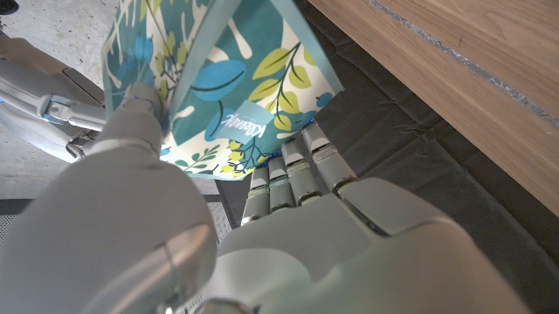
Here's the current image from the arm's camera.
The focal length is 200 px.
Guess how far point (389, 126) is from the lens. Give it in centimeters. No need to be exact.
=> 60 cm
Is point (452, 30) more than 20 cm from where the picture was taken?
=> yes
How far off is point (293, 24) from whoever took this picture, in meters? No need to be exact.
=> 0.08 m
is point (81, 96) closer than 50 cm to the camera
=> yes
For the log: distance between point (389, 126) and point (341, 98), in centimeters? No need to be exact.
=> 19 cm
